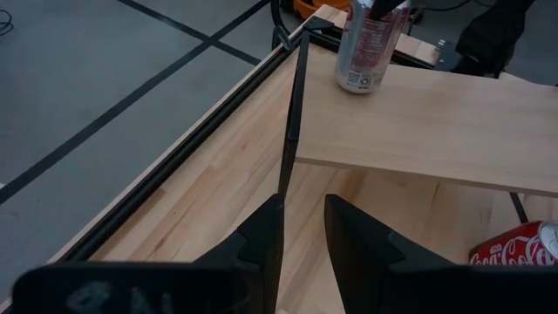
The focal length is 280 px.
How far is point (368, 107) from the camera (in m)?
0.37
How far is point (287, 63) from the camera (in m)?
0.64
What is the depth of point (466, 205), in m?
0.47
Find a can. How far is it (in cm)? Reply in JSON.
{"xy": [370, 35], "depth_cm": 30.9}
